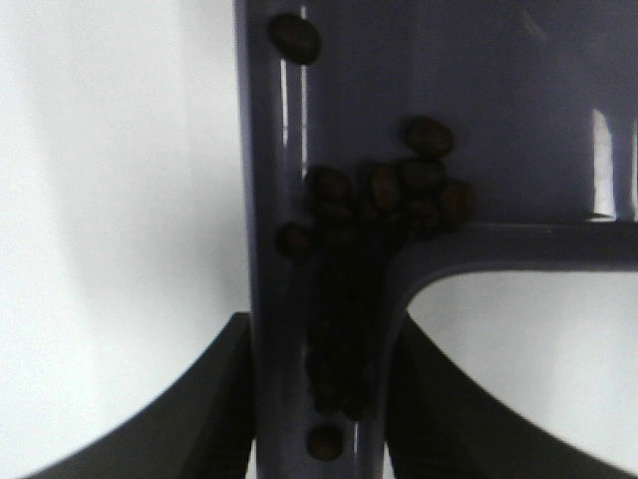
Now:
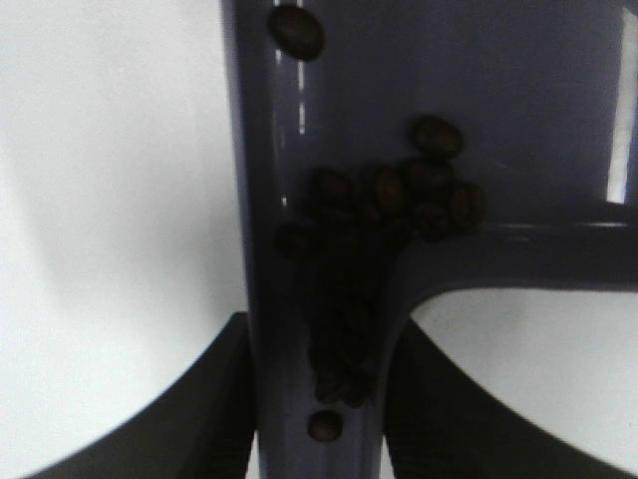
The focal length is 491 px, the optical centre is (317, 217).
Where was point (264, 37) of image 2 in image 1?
moved
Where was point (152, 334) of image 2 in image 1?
[161, 268]
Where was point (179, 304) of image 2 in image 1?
[190, 237]
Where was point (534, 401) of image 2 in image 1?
[507, 337]
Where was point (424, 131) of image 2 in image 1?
moved
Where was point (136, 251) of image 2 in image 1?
[154, 184]
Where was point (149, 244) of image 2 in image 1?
[166, 177]
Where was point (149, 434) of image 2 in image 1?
on the gripper
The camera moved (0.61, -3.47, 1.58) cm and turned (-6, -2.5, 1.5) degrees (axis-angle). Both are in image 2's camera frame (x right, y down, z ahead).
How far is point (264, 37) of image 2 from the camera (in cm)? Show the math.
Match in image 1: it moved, so can't triangulate
Depth: about 11.2 cm
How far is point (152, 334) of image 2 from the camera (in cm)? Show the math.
Match in image 1: (161, 268)
Lens distortion: small
With the camera's turn undone = (161, 268) rotated by (6, 2.5, -1.5) degrees = (186, 220)
Parallax in y = 220 - 334 = -114 px
Pixels from centre = 220 - 217 = 3 px
Depth = (focal length * move down - pixels from centre * move ahead) / parallax = (491 * (-3.47) - 3 * 1.58) / (-114) = (-1703.77 - 4.74) / (-114) = -1708.51 / (-114) = 15.0 cm
